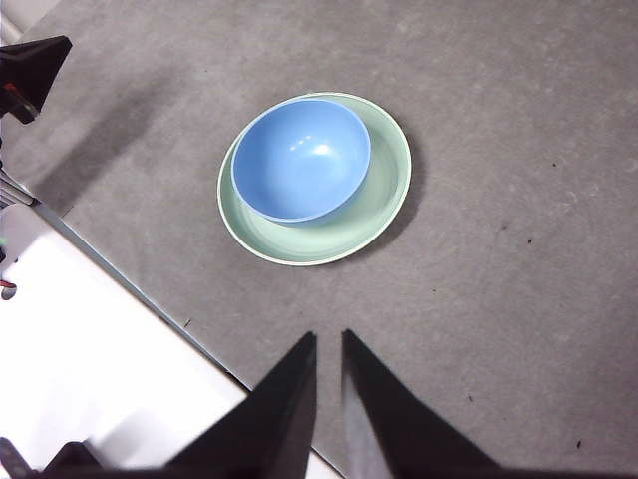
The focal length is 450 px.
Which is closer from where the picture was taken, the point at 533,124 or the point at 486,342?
the point at 486,342

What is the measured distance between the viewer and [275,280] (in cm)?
44.1

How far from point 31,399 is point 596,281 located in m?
0.53

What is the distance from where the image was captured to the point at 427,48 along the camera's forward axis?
51.6 centimetres

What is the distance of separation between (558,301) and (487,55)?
0.916 feet

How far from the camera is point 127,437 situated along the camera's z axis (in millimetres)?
408

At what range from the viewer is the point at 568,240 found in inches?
15.61

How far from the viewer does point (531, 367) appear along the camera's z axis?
14.28 inches

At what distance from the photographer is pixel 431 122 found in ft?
1.56

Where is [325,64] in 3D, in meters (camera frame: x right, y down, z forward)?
(-0.002, -0.208, 0.540)

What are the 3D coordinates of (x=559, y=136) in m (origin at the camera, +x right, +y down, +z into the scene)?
(0.225, -0.099, 0.438)

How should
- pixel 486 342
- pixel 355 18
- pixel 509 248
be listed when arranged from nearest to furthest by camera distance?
1. pixel 486 342
2. pixel 509 248
3. pixel 355 18

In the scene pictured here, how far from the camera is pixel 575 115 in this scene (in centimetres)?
44.3

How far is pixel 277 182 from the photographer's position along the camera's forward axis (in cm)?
46.3

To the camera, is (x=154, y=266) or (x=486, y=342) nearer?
(x=486, y=342)

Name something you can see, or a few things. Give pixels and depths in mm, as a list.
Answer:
- bowl (301, 159): 469 mm
- plate (384, 184): 448 mm

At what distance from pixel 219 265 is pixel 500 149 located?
305mm

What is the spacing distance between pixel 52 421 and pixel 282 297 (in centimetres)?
24.8
